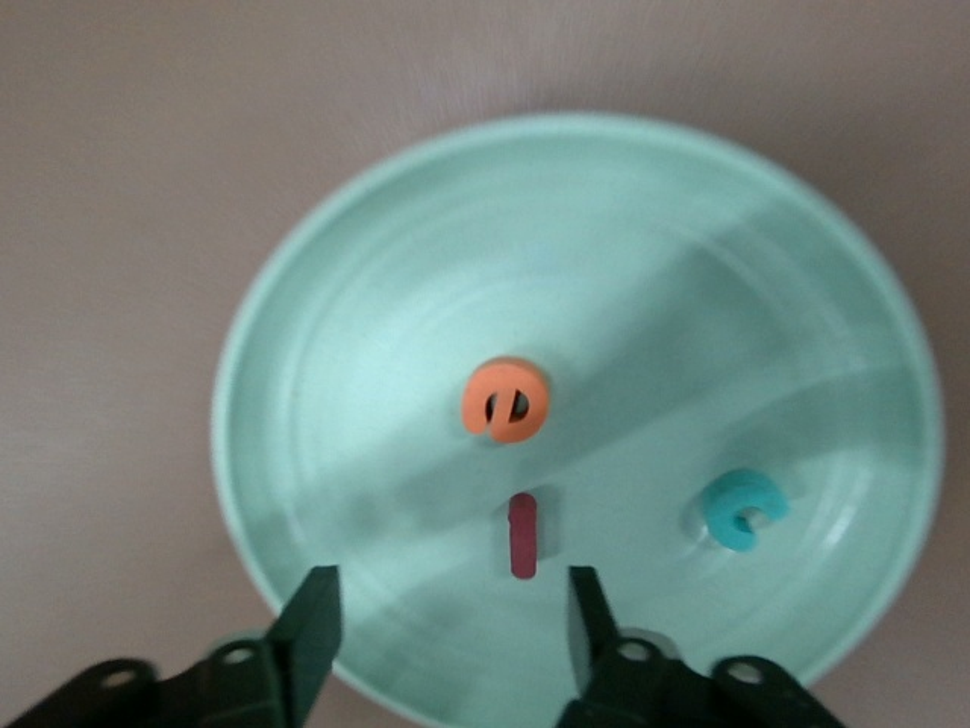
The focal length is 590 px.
sideways offset the green plate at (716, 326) vs gripper
7.3 centimetres right.

Project the fingertip-to-green plate vector onto the approach axis: how long is it?
About 0.5 centimetres.

According to the camera on the gripper, do we move up or down to point at the green plate?
Up.

